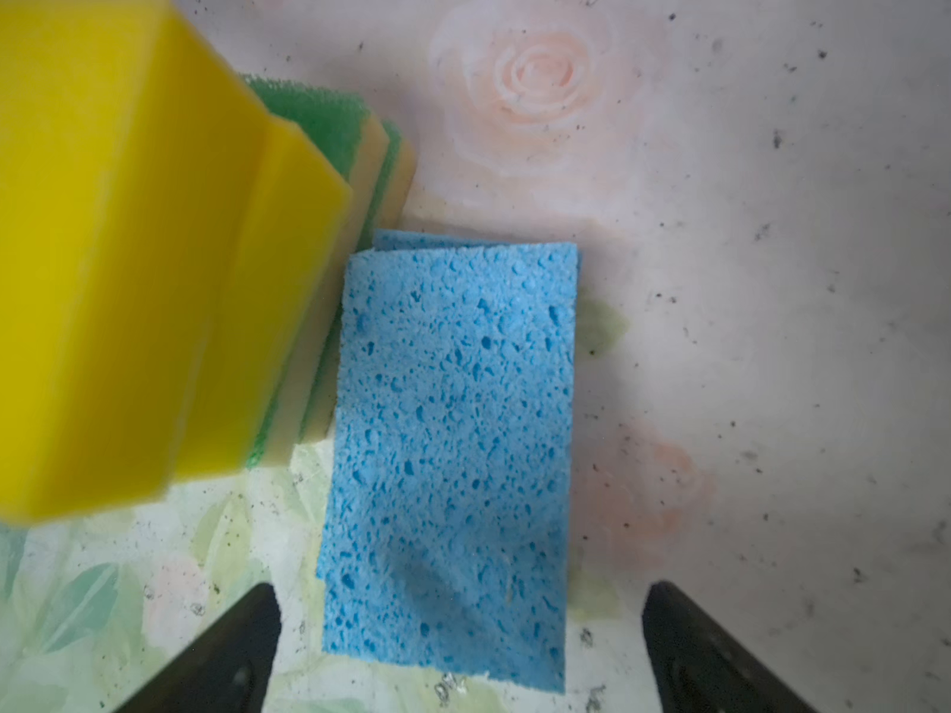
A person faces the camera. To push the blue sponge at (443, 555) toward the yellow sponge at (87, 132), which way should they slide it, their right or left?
right
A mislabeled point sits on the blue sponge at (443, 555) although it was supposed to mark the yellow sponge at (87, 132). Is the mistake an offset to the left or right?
right
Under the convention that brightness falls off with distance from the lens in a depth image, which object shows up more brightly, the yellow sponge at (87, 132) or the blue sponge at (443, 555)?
the yellow sponge
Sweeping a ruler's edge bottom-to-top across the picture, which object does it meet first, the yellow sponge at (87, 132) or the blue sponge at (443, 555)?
the blue sponge
